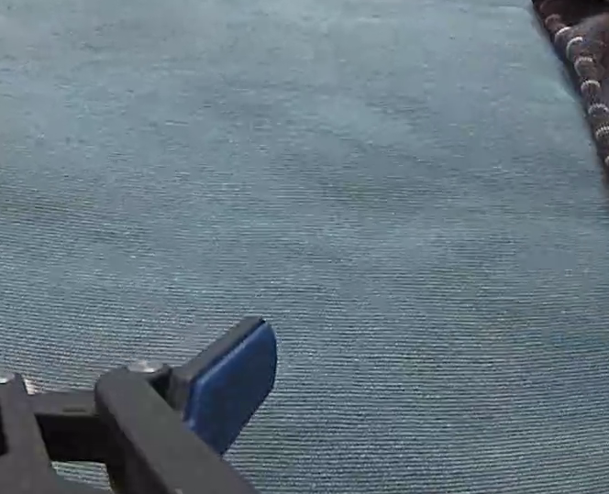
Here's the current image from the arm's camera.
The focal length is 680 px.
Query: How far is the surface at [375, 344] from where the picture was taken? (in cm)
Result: About 22.6 cm.
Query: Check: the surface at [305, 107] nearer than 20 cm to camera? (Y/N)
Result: N.
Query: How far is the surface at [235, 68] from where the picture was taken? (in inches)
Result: About 11.5 in.
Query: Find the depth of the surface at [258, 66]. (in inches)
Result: About 11.5 in.
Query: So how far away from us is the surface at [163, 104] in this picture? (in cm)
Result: About 27.8 cm.
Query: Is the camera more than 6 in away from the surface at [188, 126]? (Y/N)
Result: Y.
